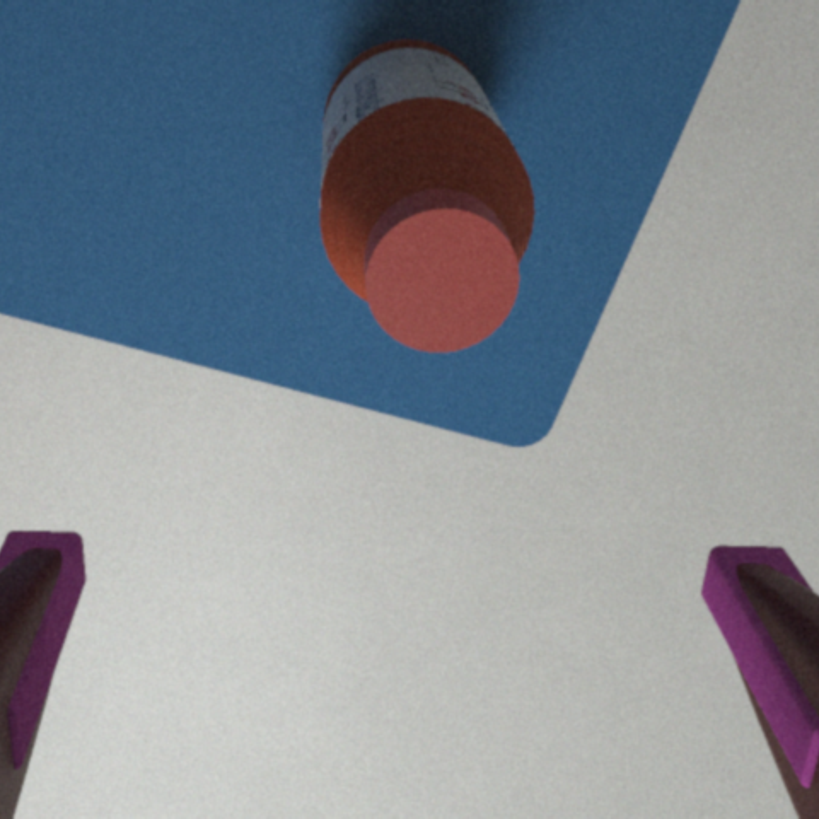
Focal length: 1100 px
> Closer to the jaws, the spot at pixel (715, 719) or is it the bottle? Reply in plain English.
Between the spot at pixel (715, 719) and the bottle, my fingertips are closest to the bottle.
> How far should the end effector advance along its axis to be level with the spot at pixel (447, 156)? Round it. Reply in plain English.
The fingertips would draw even with the spot at pixel (447, 156) after a forward move of 12 cm.
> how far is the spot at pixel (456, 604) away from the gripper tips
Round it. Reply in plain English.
From the end effector fingertips to the spot at pixel (456, 604) it is 29 cm.
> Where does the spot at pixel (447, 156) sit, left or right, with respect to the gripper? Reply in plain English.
To line up with the spot at pixel (447, 156), the gripper must shift right.
